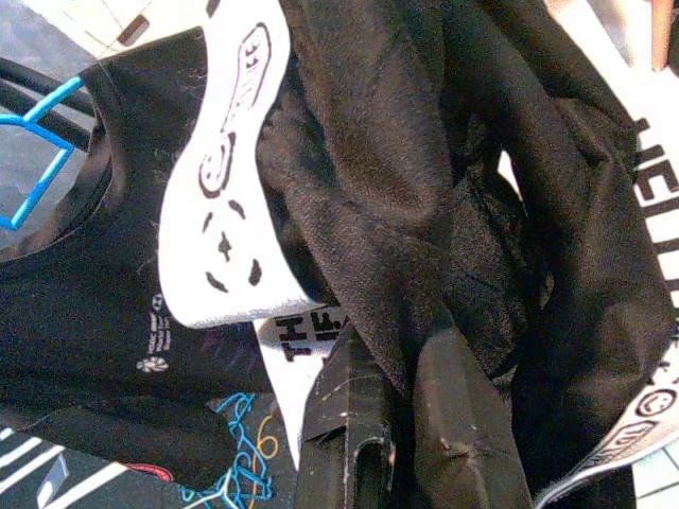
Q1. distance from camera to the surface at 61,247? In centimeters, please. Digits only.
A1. 32.1

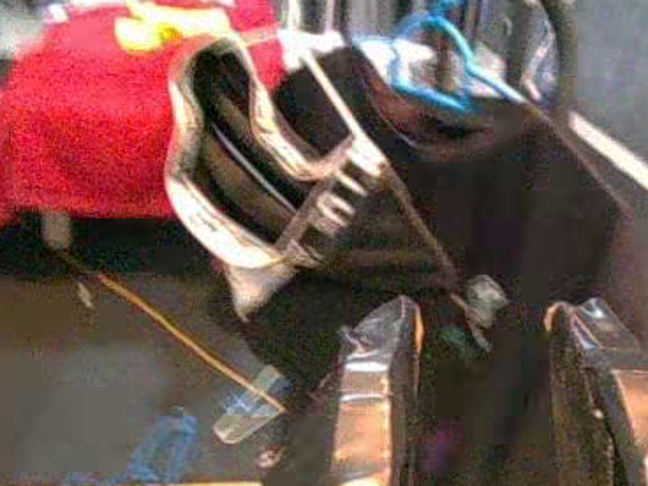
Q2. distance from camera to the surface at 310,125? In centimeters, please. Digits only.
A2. 51.5

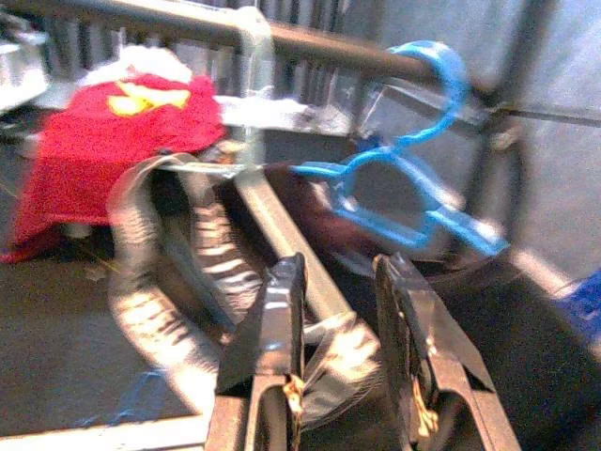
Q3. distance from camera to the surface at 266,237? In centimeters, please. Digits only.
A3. 25.5

